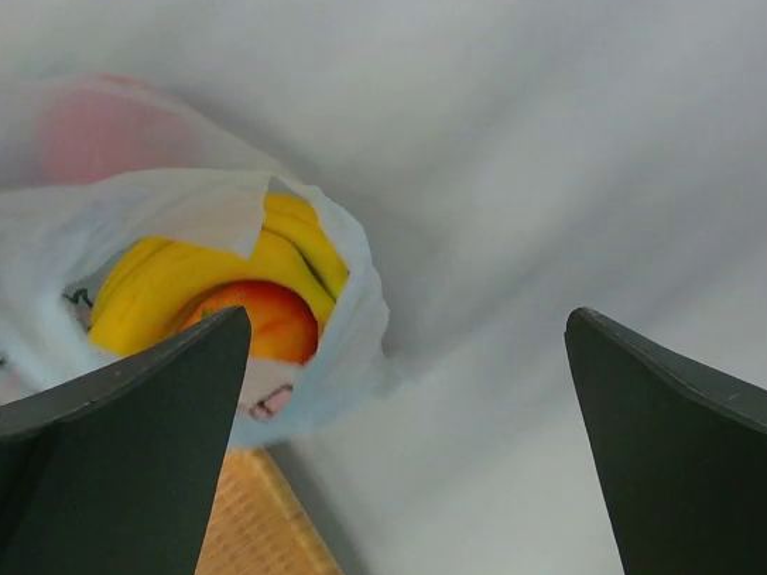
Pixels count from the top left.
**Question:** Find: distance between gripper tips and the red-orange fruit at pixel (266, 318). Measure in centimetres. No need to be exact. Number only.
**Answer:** 13

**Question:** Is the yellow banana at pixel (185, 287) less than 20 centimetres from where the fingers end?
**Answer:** Yes

